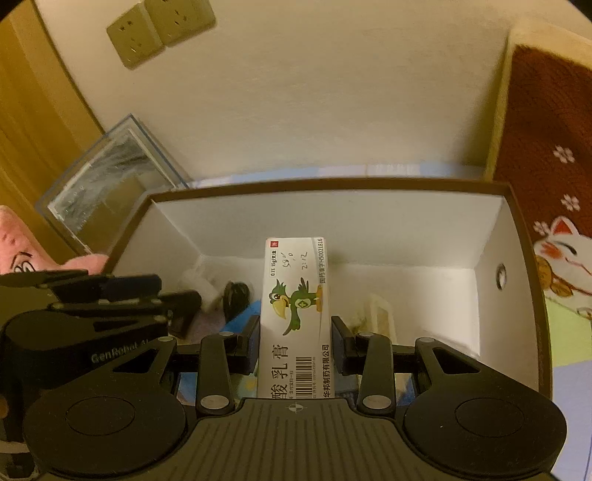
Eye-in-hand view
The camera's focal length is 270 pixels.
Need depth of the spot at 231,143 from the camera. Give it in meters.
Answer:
0.396 m
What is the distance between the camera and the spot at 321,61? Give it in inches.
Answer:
10.5 in
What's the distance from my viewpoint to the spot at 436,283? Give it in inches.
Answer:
9.7 in
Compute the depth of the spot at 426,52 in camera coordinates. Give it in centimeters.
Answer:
22.3 cm
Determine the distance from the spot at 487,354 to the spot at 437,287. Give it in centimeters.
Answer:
8.5 cm
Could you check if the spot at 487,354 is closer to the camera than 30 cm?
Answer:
yes
